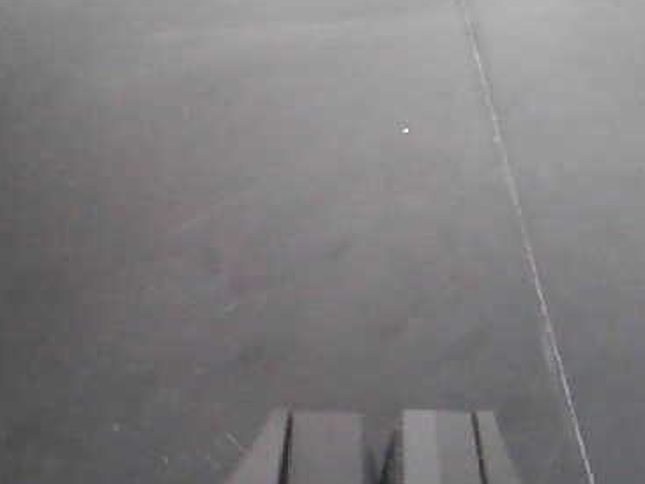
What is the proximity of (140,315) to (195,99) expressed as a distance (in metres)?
0.209

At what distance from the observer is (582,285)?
0.363m

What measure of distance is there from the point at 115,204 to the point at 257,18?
10.05 inches

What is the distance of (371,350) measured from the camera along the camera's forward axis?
34.3cm

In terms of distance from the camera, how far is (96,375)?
34.7cm

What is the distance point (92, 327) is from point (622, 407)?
21.5cm

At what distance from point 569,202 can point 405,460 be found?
1.115ft

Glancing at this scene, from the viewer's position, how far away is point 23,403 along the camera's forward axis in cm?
33.7

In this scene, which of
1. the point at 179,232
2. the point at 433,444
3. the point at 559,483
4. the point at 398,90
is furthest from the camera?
the point at 398,90

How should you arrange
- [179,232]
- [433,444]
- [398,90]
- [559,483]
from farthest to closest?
[398,90] > [179,232] > [559,483] > [433,444]

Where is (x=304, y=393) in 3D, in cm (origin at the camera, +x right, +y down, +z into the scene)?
(-0.6, 5.7, 32.8)

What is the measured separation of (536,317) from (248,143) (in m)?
0.213

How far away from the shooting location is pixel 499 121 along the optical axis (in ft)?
1.615

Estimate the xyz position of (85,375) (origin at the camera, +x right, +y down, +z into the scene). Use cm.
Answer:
(-9.2, 5.2, 34.8)

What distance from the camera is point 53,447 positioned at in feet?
1.039

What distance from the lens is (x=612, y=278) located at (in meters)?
0.364

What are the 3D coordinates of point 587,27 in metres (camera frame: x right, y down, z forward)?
(0.182, -0.148, 0.591)

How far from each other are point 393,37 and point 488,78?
3.62 inches

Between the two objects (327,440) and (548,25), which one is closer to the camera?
(327,440)

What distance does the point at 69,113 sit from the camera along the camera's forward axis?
1.786 feet

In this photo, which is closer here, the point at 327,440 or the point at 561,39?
the point at 327,440

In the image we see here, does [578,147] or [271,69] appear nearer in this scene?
[578,147]

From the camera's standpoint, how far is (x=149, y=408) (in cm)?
32.8
